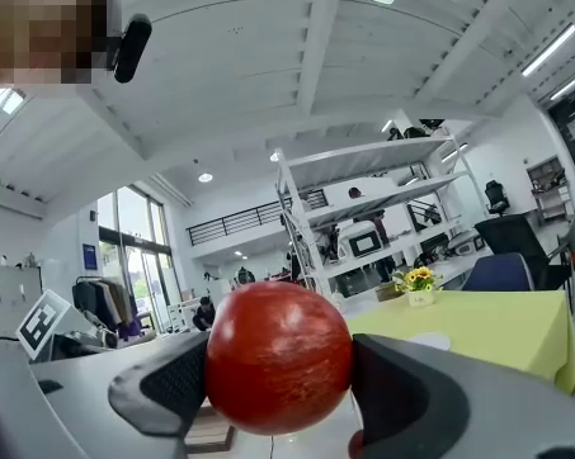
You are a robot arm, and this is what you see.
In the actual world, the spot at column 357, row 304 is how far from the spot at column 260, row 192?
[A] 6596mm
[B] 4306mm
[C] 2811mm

[A] 6596mm

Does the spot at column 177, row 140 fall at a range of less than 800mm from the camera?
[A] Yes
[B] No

[B] No

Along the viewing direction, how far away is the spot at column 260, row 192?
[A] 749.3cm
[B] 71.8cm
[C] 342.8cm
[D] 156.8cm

[A] 749.3cm

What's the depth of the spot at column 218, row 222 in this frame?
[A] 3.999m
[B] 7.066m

[B] 7.066m

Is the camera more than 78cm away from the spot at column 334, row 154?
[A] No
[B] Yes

[B] Yes

